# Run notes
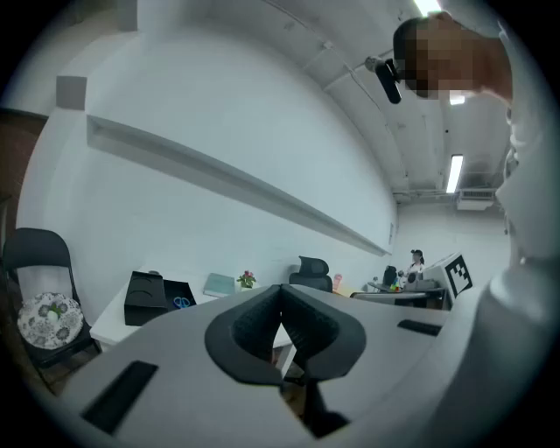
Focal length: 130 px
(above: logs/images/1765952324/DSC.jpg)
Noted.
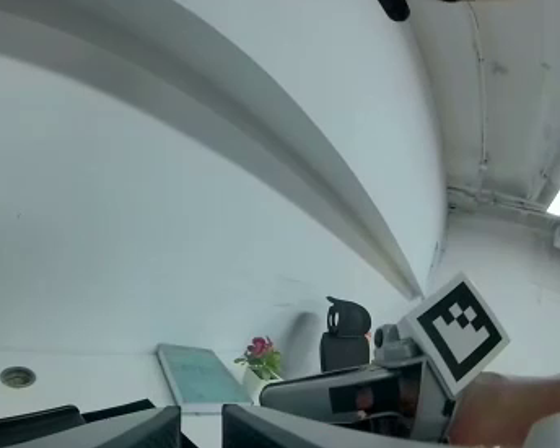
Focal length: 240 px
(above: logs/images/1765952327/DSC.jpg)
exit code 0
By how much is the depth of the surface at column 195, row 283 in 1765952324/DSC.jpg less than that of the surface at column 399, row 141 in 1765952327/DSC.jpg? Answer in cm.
71.1 cm
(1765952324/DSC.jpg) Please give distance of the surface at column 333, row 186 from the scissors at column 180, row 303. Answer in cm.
145.8 cm
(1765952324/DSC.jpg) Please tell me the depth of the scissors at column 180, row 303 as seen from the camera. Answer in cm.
42.5 cm
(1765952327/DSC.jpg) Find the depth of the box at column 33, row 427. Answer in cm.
10.9 cm
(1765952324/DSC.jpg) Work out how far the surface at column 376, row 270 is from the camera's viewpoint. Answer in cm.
270.9 cm
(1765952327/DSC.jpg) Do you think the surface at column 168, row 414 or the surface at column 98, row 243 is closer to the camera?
The surface at column 168, row 414
